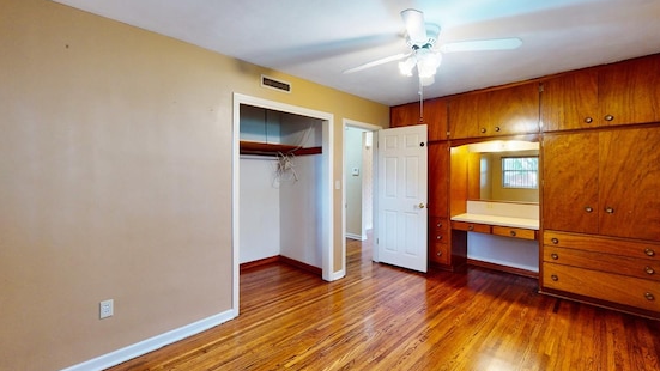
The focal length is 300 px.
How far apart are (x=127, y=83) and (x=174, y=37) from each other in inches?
20.3

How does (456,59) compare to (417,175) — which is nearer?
(456,59)

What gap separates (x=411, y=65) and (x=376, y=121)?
2307 mm

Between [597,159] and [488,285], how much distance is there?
1.76 metres

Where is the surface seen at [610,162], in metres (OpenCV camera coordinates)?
(2.68, -0.23, 2.80)

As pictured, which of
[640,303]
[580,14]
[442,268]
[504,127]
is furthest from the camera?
[442,268]

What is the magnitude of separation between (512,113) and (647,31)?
1.33 m

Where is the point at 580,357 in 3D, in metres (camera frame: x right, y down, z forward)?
(1.79, 1.22, 2.15)

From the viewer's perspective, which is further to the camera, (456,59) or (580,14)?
(456,59)

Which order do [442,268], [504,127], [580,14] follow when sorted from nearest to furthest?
[580,14], [504,127], [442,268]

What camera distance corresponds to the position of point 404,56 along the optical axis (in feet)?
6.91

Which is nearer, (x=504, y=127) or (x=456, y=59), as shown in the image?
(x=456, y=59)

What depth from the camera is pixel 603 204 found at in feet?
9.36

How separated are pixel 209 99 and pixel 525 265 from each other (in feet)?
13.7

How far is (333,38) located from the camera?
2.33m

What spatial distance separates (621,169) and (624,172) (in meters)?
0.04

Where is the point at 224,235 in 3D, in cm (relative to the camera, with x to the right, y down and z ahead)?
(-95, 44, 280)

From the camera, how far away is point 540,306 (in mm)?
2980

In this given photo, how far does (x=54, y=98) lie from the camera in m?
1.95

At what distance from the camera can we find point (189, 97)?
2523mm

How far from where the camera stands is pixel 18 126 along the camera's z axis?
1.84 m

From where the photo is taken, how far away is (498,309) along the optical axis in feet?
9.68

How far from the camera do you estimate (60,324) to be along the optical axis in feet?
6.63
